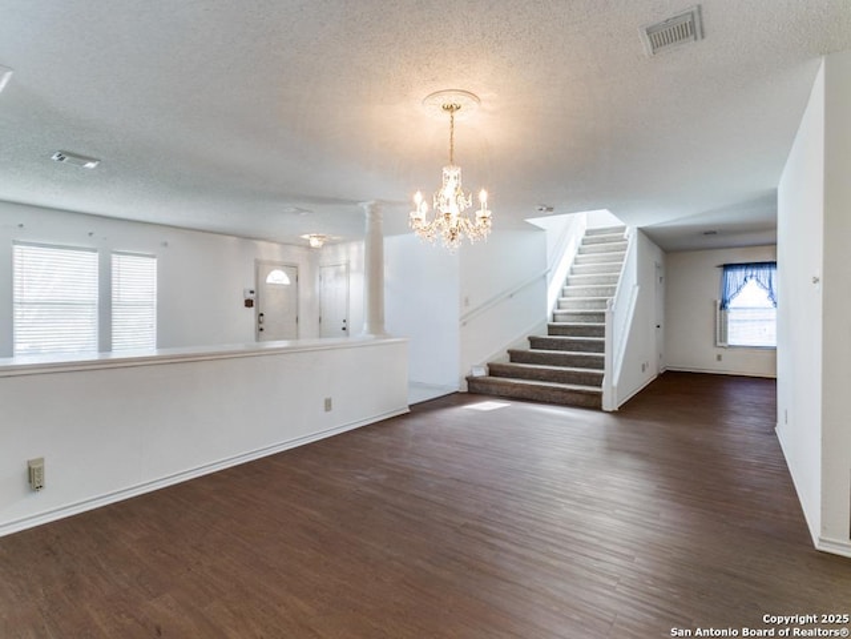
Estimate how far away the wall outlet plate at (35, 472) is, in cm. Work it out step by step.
Edge pixels: (35, 458), (36, 491)
Physical span ~ 19.8 cm
Apparent span = sqrt((36 - 35)**2 + (491 - 458)**2) = 33 px
Focal length ~ 420 px
Distance from the camera = focal length * physical span / apparent span = 420 * 19.8 / 33 = 252.0 cm
